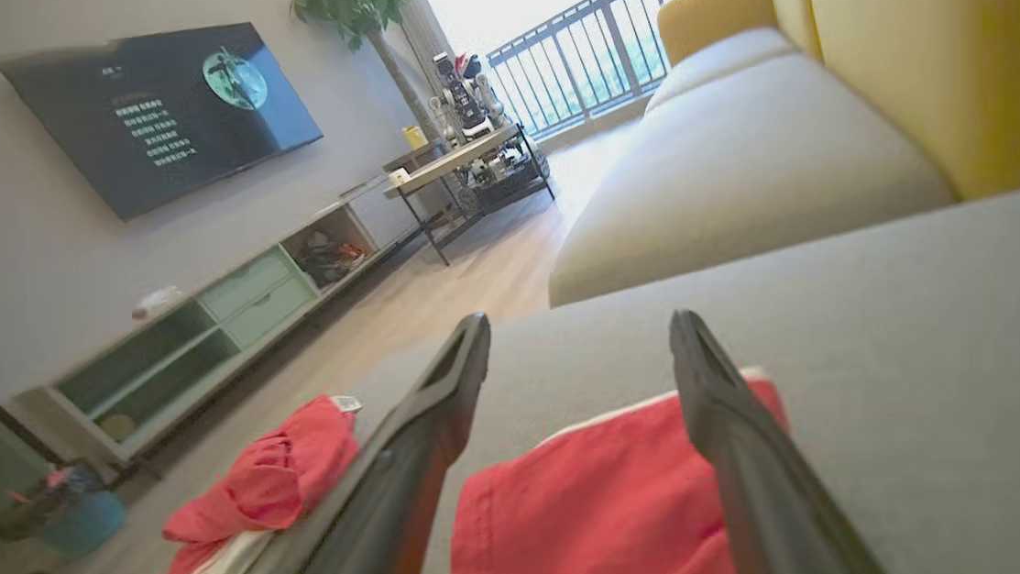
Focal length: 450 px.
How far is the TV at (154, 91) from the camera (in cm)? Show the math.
Actual size ≈ 70.8 cm
Edges: (131, 37), (196, 189)
Apparent size = √((196 − 131)² + (189 − 37)²) = 165 px
Distance from the camera = focal length × actual size / apparent size = 450 × 70.8 / 165 = 193.1 cm
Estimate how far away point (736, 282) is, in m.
0.389
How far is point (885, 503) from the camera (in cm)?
18.9
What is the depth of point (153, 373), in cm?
159.0
